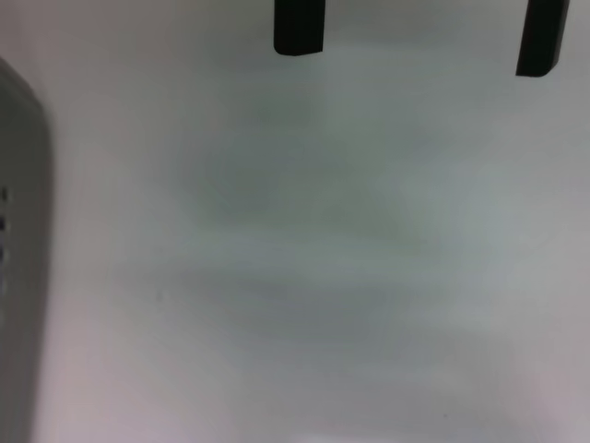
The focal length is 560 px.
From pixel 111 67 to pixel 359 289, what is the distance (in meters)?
0.145

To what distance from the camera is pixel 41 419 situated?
209 millimetres

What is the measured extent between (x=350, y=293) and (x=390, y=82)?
0.088 metres

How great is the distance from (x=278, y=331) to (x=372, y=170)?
0.072m

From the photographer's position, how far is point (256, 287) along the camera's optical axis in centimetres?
21.6

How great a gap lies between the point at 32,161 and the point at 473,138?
6.54 inches

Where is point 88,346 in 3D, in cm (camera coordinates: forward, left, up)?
(21.9, 7.7, -4.7)

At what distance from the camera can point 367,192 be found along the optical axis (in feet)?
0.719

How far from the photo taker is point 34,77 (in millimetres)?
250

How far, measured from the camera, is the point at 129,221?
0.230 meters

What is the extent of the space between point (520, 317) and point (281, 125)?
0.382 ft

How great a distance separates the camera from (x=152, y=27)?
0.252m

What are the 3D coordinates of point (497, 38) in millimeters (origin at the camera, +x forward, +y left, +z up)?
(228, -84, 75)

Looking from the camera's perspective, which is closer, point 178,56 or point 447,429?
point 447,429

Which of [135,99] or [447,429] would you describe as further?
[135,99]

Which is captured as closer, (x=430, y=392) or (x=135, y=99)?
(x=430, y=392)

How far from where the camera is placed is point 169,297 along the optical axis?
0.219 metres

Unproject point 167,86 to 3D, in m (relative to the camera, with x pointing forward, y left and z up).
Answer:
(0.243, 0.052, 0.060)

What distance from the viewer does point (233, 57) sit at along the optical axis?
0.243m

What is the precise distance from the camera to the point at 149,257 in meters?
0.225

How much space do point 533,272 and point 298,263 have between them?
85mm
